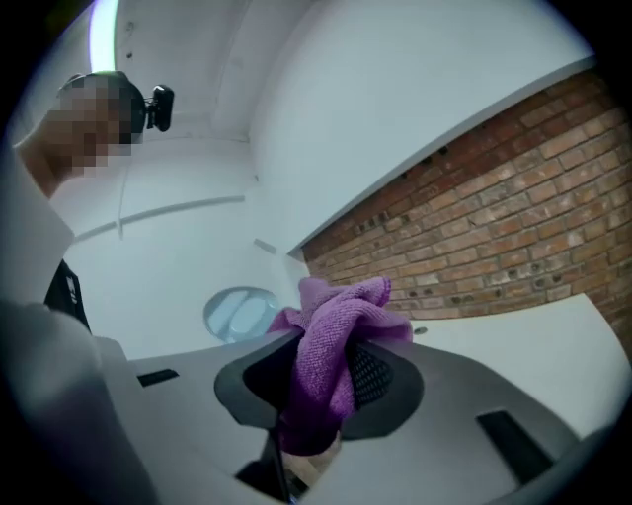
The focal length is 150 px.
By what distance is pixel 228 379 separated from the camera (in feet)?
0.133

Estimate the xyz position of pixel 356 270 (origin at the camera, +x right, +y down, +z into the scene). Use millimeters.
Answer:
(239, 96, 927)

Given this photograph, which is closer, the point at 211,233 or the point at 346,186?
the point at 346,186

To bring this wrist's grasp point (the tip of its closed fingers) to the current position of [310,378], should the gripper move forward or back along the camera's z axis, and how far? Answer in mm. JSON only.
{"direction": "back", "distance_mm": 29}

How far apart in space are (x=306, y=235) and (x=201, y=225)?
1.005 meters

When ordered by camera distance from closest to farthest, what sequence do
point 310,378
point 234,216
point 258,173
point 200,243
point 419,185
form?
point 310,378
point 419,185
point 200,243
point 234,216
point 258,173

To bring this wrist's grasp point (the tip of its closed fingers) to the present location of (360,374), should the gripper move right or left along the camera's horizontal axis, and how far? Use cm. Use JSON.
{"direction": "right", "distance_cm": 3.3}

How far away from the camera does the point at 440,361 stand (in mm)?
48

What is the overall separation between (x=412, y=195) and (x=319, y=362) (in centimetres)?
70.1

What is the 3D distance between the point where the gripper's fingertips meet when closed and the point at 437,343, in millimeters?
638

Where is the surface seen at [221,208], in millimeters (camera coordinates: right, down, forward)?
(-959, -464, 1278)

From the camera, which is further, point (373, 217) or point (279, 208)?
point (279, 208)

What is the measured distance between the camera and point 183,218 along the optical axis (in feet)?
3.477

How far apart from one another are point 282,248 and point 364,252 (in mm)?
824

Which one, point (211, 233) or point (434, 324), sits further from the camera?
point (211, 233)

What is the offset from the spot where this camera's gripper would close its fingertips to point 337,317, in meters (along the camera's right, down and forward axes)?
(0.017, -0.020, -0.029)

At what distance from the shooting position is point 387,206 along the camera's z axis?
26.05 inches

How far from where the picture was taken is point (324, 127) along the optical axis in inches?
24.96

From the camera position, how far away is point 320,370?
7.7 cm

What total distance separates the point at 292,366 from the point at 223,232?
1.477 meters

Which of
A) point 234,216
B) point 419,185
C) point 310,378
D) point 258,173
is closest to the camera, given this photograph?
point 310,378

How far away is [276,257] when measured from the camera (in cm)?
140.8

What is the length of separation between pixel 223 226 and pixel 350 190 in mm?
1210

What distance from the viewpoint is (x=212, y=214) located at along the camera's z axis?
122.2 cm

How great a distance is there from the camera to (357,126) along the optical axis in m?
0.499

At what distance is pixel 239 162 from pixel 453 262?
210.4 centimetres

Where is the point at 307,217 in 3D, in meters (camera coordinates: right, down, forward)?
(-0.076, -0.249, 0.950)
